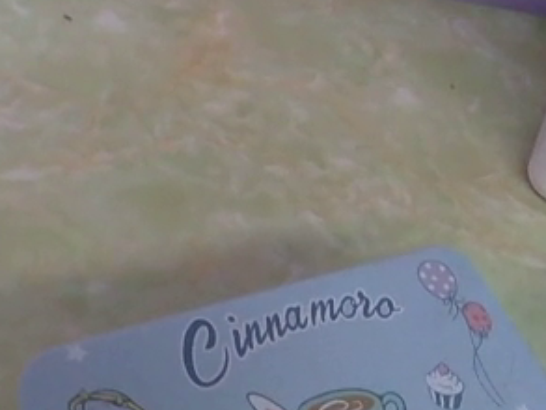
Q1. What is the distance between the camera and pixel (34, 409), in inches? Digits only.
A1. 7.8

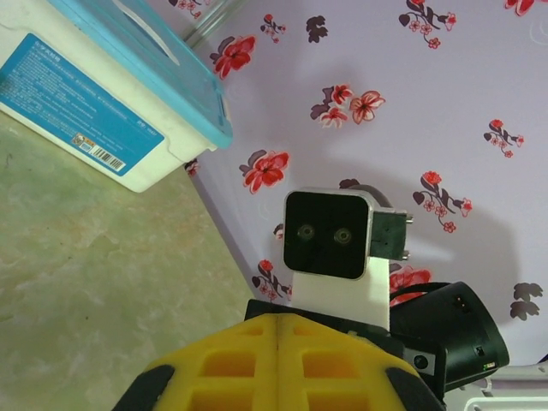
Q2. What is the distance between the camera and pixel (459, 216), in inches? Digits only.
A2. 23.8

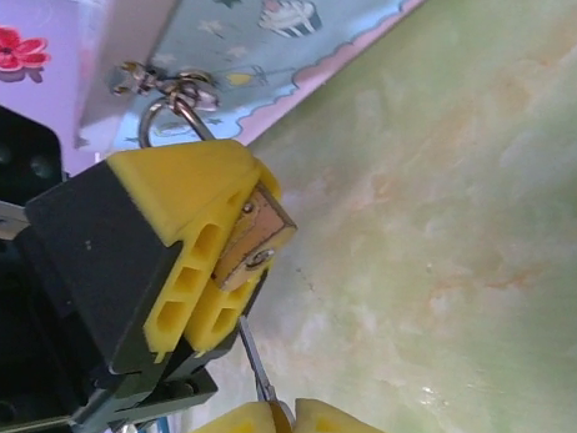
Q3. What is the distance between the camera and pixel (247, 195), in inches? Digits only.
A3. 5.7

